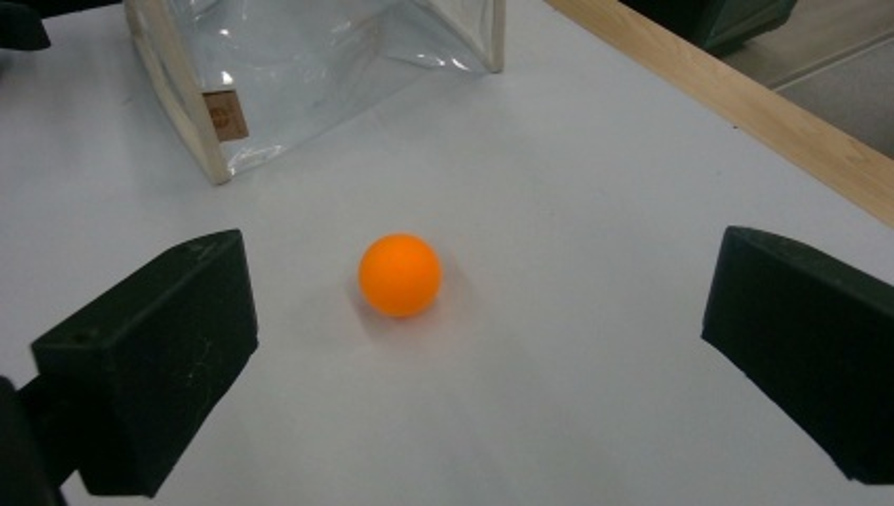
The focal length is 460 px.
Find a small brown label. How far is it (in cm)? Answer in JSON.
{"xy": [222, 100], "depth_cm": 25.2}
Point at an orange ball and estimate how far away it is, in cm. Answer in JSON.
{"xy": [399, 275], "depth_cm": 21.0}
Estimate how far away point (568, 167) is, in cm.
30.2
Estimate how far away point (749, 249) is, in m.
0.08
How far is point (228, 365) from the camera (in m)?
0.08
